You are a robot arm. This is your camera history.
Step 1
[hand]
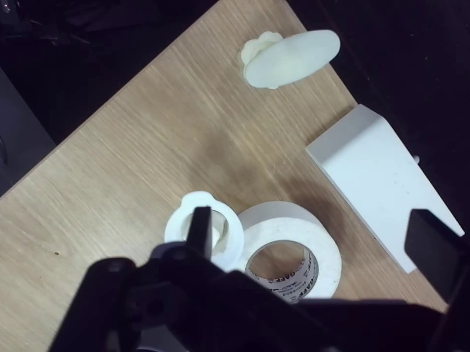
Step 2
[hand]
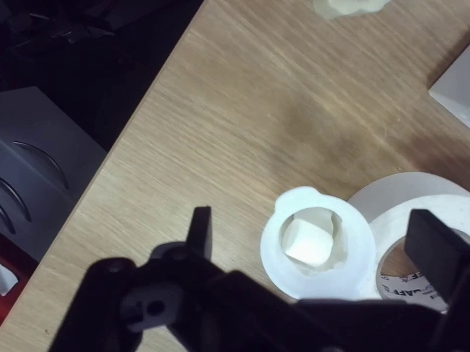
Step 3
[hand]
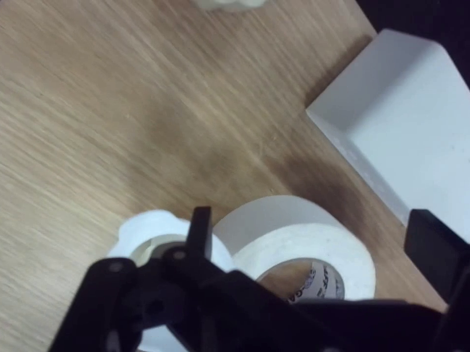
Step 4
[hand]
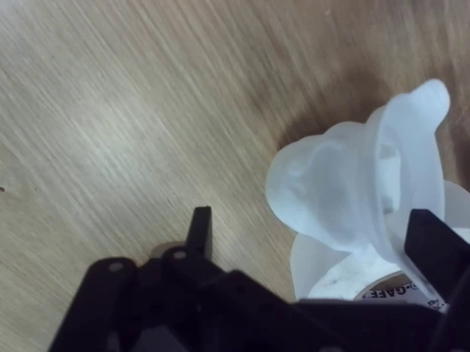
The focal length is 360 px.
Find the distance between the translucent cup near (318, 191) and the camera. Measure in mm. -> Depth: 172 mm.
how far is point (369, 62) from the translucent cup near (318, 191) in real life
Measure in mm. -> Close to 71 mm.
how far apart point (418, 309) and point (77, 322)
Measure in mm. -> About 85 mm.
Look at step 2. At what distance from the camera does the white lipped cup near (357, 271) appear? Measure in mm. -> About 258 mm from the camera.
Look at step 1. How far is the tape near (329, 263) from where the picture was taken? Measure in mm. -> Estimated at 392 mm.
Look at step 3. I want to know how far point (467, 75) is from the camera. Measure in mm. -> The camera is 1224 mm from point (467, 75).
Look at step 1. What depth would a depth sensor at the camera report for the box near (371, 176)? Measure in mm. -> Depth: 354 mm.
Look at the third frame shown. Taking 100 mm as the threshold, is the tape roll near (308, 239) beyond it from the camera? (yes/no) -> yes
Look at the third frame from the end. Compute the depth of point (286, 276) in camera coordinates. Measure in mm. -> 263 mm from the camera.
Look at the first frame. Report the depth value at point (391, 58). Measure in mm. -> Roughly 1163 mm from the viewpoint.
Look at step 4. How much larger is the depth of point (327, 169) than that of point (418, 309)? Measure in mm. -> 76 mm farther.
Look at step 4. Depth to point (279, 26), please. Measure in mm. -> Depth: 171 mm.
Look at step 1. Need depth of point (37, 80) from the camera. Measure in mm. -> Roughly 1033 mm.
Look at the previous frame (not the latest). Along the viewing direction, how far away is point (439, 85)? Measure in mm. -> 210 mm.
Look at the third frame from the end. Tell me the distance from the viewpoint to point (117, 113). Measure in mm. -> Point (117, 113) sits about 1010 mm away.
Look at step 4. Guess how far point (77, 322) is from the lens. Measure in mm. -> 86 mm from the camera.
